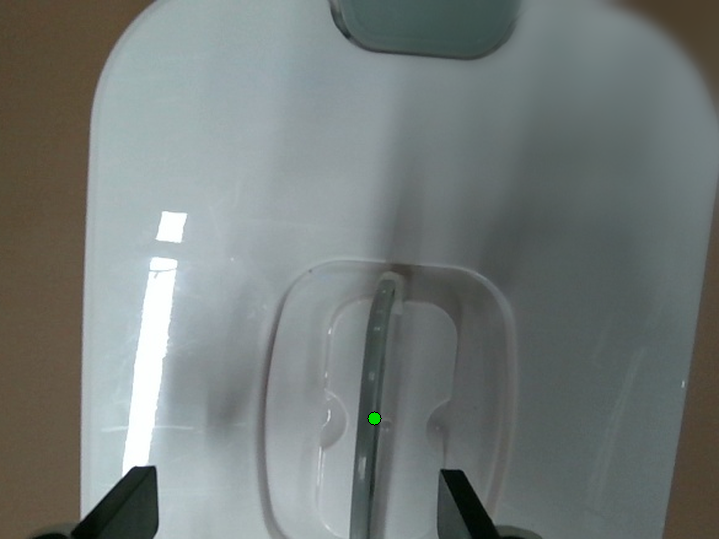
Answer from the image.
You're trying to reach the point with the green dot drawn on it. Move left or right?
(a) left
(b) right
(b) right
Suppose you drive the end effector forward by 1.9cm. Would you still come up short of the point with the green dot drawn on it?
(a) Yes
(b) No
(a) Yes
